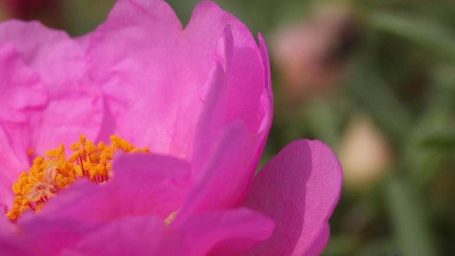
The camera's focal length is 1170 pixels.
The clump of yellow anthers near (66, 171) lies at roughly 0.100 m from the camera.
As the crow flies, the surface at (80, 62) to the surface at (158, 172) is 0.023 m.
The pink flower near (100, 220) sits 0.082 m from the camera.
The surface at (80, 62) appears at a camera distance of 0.102 m.
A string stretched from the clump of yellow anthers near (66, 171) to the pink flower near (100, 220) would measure 0.018 m.
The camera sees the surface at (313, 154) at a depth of 0.086 m.
